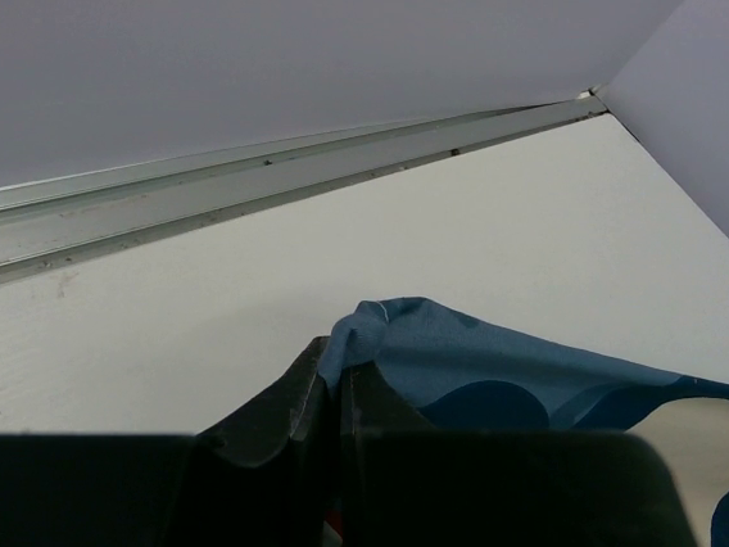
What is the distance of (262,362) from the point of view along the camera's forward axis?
0.216 metres

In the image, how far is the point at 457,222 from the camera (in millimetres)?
318

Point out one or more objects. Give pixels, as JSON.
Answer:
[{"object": "cloth", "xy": [492, 374]}]

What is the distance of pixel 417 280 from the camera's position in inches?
10.92

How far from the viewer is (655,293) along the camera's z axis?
35.8cm

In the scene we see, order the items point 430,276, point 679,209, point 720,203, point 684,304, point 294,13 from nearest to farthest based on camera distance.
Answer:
point 294,13 → point 430,276 → point 684,304 → point 679,209 → point 720,203

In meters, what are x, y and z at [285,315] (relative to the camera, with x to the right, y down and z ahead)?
(-0.037, 0.020, 0.234)

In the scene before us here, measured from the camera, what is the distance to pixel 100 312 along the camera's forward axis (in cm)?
20.2

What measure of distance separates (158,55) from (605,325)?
28.9 centimetres

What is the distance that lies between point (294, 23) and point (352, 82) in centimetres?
6.8

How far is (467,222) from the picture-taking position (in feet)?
1.055

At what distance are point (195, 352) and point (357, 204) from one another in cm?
13.0

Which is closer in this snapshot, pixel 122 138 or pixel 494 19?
pixel 122 138

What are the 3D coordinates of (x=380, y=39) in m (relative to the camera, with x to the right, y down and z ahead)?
(0.009, -0.127, 0.275)

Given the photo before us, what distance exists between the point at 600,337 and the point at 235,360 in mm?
223

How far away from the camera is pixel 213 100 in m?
0.243

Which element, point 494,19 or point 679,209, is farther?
point 679,209

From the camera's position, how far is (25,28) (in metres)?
0.166
